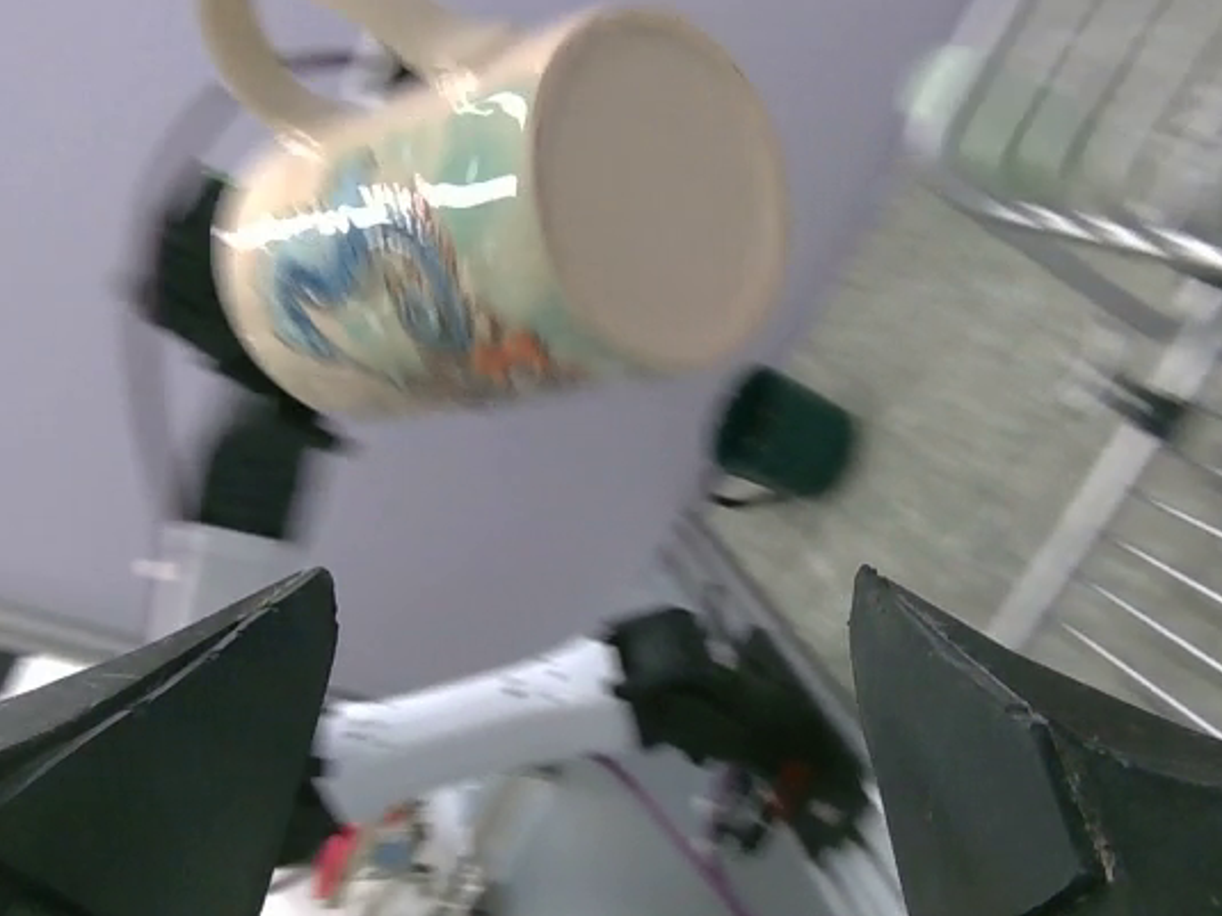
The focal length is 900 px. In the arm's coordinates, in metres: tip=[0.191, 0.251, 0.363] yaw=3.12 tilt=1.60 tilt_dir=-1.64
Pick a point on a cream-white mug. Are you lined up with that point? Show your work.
Cream-white mug: pixel (560, 211)
Spot straight below the gripper: right of the picture
Gap right in the picture ≈ 0.026 m, after correcting for the viewing angle (in raw pixels, the point is left of the landing spot)
Gap up in the picture ≈ 0.062 m
Picture right, in the arm's axes = (cos(yaw), sin(yaw)) = (cos(3.12), sin(3.12)) = (-1.000, 0.022)
Picture up, in the arm's axes = (-sin(yaw), cos(yaw)) = (-0.022, -1.000)
Move = gap right × picture right + gap up × picture up = 0.026 × (-1.000, 0.022) + 0.062 × (-0.022, -1.000) = (-0.027, -0.061) m
New position = tip + move = (0.191, 0.251) + (-0.027, -0.061) = (0.164, 0.190) m
Distance to move = √((-0.027)² + (-0.061)²) = 0.067 m
Lined up (within 0.02 m)? 0.067 ≥ 0.02, so no
